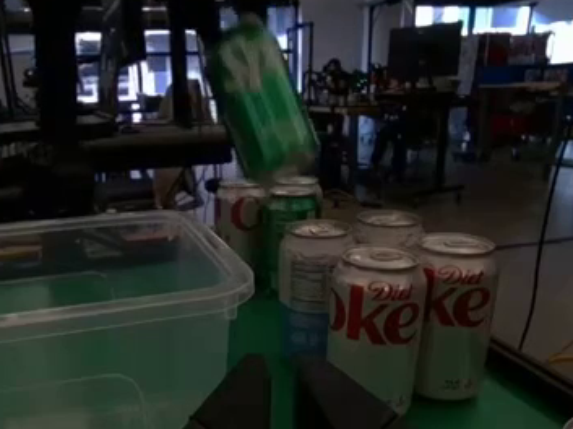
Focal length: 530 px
> Should an alarm that triggers when the red-and-white soda can seen at <379, 296> is right of the gripper in the camera view stay silent?
No
> To reach the red-and-white soda can seen at <379, 296> from the image centre, should the gripper move towards or away from the image's left edge?
Away from
